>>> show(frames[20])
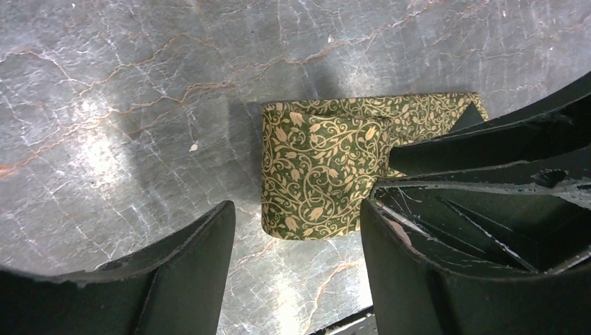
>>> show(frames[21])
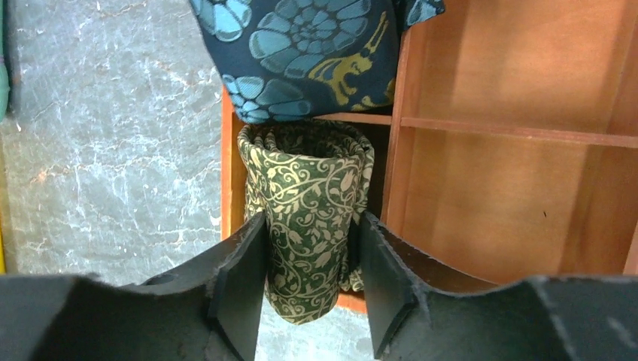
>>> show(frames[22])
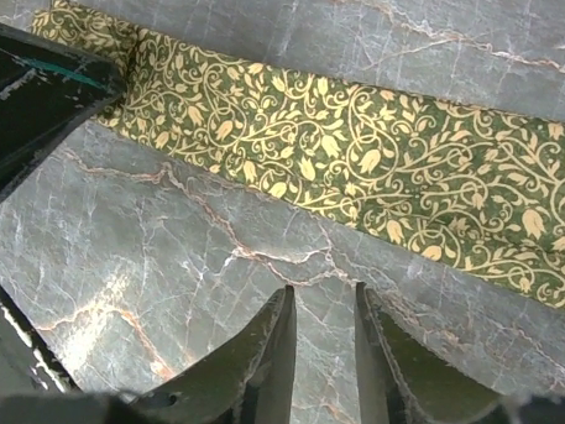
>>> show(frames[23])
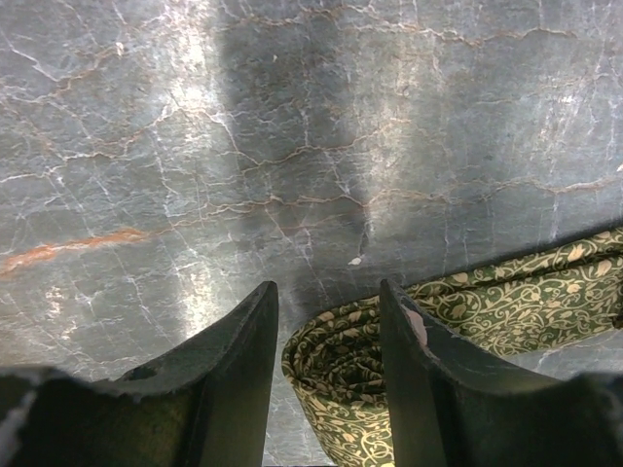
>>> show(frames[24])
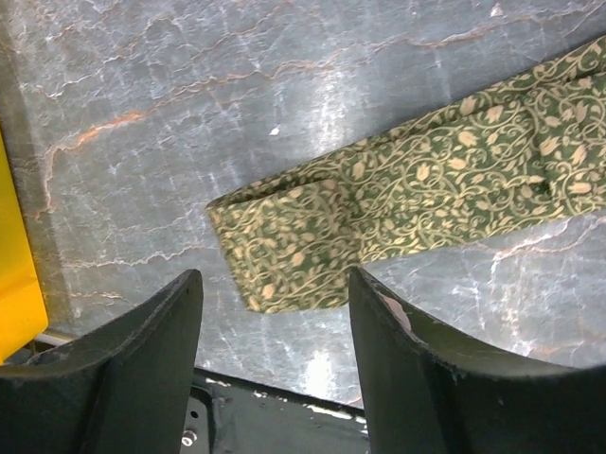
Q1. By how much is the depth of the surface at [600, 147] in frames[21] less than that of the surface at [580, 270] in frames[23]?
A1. 0.9 inches.

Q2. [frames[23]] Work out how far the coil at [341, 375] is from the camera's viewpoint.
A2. Approx. 6.5 inches.

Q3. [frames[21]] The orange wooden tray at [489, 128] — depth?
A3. Approx. 4.7 inches.

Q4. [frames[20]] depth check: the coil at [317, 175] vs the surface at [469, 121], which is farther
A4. The surface at [469, 121].

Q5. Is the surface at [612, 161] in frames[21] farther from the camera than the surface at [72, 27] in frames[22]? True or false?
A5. False.

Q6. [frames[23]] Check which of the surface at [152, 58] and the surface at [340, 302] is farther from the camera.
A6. The surface at [340, 302].

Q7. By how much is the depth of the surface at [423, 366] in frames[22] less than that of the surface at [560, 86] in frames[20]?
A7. 8.5 inches.

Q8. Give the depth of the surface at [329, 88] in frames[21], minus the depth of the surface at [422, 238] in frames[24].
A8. -2.7 inches.

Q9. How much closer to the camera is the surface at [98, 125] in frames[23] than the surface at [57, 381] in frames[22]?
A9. 5.0 inches.

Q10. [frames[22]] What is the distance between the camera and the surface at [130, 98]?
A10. Approx. 8.8 inches.

